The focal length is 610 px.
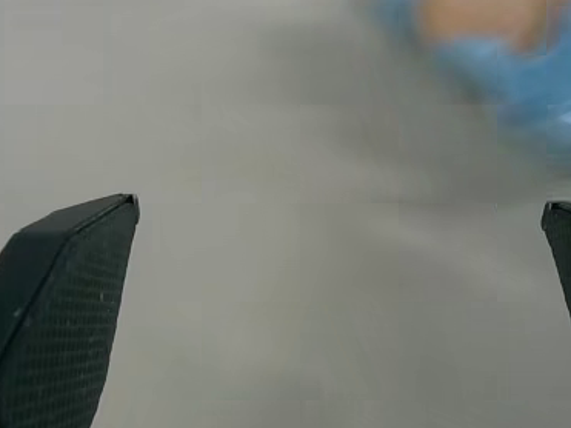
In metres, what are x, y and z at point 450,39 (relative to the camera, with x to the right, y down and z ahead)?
(0.054, -0.058, 0.195)

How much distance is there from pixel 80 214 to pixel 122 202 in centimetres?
1.0

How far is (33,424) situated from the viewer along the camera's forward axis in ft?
0.214

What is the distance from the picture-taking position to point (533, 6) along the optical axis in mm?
188

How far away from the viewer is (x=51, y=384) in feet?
0.227

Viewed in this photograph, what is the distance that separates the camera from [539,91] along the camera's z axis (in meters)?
0.171

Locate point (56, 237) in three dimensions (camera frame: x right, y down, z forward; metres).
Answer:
(-0.028, 0.003, 0.075)

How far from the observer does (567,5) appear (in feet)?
0.625

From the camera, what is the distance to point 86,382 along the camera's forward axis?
0.079 meters

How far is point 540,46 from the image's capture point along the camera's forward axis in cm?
18.3

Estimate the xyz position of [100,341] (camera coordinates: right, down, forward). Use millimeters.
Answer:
(-25, 17, 84)

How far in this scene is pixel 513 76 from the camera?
17.3 cm

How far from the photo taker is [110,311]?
0.087 meters

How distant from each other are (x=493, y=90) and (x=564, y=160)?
0.029 m

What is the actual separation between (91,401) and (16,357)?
2.1 centimetres
